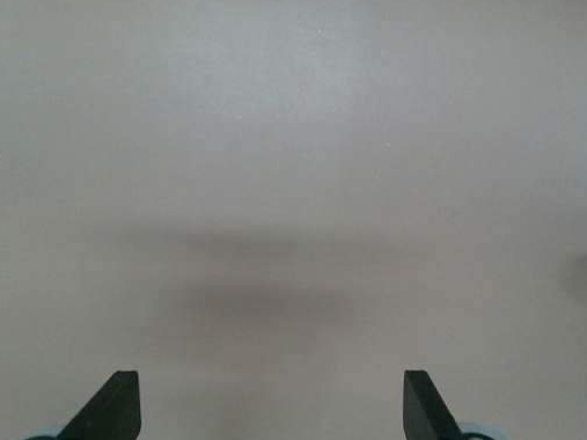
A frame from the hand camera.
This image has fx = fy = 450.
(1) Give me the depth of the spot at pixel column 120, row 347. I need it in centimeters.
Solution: 62.9
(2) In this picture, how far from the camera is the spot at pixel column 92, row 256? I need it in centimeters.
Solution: 59.9
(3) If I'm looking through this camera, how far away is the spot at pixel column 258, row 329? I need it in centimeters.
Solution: 62.9
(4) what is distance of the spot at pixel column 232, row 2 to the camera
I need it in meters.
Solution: 0.535
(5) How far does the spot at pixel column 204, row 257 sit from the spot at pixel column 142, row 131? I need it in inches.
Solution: 7.1
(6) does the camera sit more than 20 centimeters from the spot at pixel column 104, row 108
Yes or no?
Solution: yes
